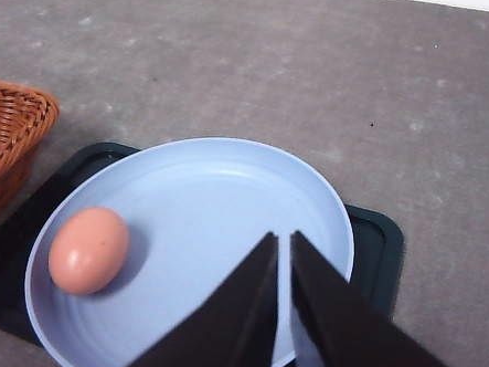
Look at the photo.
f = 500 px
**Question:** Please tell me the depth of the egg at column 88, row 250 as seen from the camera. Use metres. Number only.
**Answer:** 0.290

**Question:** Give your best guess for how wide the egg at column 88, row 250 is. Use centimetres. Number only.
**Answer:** 4.3

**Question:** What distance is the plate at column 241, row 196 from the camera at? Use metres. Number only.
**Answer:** 0.373

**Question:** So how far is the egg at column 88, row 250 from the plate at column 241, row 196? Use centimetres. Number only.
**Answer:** 11.8

